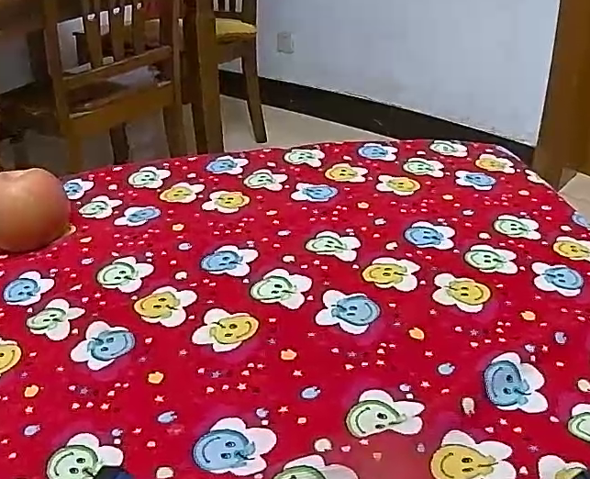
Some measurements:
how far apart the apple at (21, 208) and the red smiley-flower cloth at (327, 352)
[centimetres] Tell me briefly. From the apple at (21, 208) to the red smiley-flower cloth at (327, 352) it is 26.4cm.
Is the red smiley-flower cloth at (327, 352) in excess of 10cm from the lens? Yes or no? yes
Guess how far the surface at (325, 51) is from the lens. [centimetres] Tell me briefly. Seen from the camera, the surface at (325, 51) lies at a depth of 217.6cm.
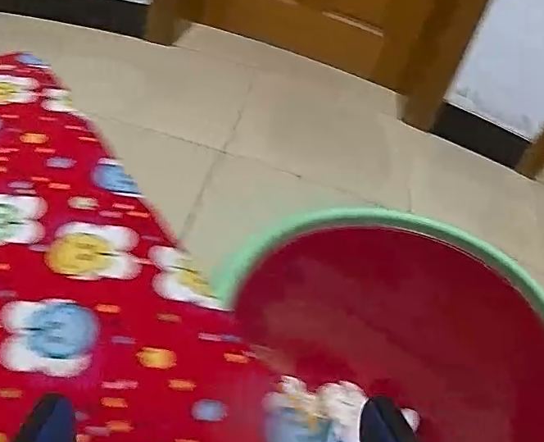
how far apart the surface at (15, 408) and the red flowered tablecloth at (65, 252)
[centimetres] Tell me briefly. From the surface at (15, 408) to the red flowered tablecloth at (65, 252) it is 7.9cm.
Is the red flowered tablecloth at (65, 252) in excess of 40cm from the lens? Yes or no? no
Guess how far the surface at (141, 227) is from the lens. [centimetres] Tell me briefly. Seen from the camera, the surface at (141, 227) lies at a depth of 24.0cm.
